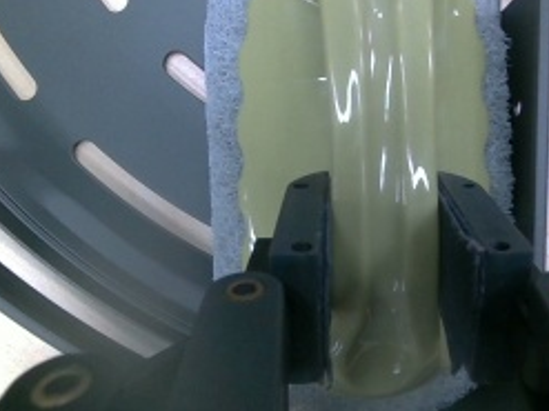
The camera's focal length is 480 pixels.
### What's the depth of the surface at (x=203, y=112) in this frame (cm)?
15.4 cm

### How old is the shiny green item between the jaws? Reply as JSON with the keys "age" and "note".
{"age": null, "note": "The photo can't show how old the item is."}

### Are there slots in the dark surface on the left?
Yes, several.

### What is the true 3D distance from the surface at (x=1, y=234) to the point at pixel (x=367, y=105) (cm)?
13.5 cm

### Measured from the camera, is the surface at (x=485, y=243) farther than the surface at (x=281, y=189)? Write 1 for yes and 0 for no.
0

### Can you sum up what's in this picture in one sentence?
Dark gripper jaws are pinching a glossy olive-green item that lies on a rough blue-grey pad, beside a dark surface with slots cut in it.

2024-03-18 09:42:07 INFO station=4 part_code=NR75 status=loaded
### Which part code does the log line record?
NR75

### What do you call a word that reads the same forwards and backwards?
It is called a palindrome.

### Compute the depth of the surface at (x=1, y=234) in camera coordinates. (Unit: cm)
16.8 cm

